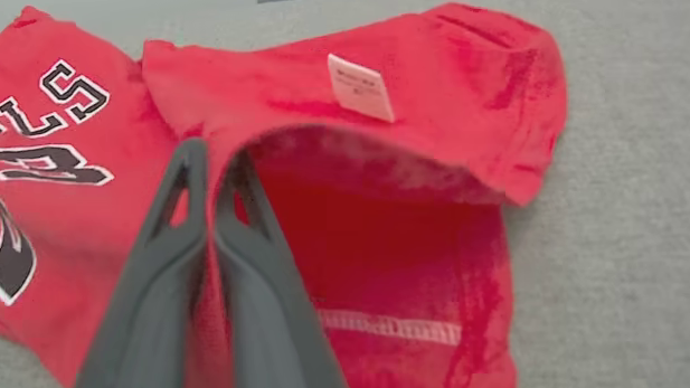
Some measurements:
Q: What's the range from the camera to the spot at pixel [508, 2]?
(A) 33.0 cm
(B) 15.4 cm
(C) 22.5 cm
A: A
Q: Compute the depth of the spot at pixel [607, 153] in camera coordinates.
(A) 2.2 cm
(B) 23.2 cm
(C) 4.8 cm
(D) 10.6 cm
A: B
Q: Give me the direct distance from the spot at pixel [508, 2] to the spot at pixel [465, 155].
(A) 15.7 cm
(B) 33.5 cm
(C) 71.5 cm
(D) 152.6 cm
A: A
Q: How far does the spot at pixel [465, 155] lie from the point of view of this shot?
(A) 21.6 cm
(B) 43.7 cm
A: A
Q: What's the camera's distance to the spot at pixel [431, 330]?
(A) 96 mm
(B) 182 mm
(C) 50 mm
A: B
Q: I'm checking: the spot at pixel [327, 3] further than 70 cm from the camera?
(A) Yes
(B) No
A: B
